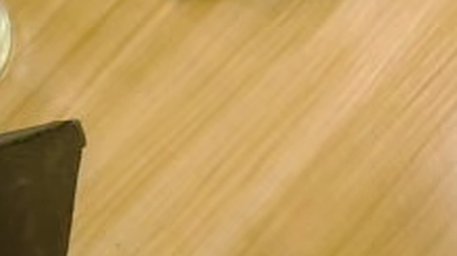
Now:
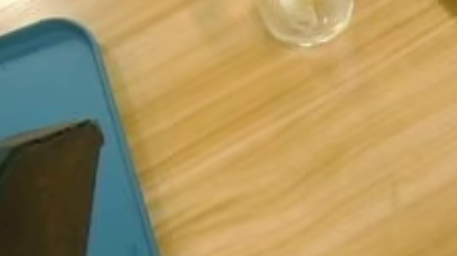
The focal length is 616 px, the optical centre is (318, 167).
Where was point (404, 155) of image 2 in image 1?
[150, 235]
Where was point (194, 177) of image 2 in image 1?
out of view
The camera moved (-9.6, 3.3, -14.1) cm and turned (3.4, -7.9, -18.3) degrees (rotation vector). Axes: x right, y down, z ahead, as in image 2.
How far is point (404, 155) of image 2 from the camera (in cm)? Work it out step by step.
In image 1: (150, 235)
Lens distortion: small
Corrected for the turn = (150, 235) rotated by (-3.4, 7.9, 18.3) degrees = (218, 227)
Parallax in x = 218 - 404 = -186 px
Pixels from centre = 218 - 318 = -100 px
Depth = (focal length * move right - pixels from centre * move ahead) / parallax = (616 * (-9.6) - (-100) * (-14.1)) / (-186) = (-5913.6 - 1410) / (-186) = -7323.6 / (-186) = 39.4 cm
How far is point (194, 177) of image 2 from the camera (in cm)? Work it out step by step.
In image 1: out of view, so can't triangulate
Estimated depth ≈ 40.6 cm
